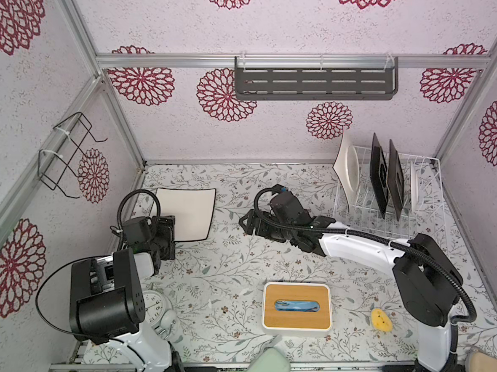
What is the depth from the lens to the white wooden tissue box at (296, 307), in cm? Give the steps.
Actual size ≈ 18.6 cm
Opposite edges: (261, 307), (332, 307)
Apparent size = 332 - 261 = 71 px
Focal length ≈ 310 px
Depth = focal length * actual size / apparent size = 310 * 18.6 / 71 = 81.2 cm
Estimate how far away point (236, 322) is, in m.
0.855
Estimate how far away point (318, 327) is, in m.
0.793
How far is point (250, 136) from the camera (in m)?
1.196
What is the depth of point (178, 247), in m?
0.999
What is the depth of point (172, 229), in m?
0.887
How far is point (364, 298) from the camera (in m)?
0.900
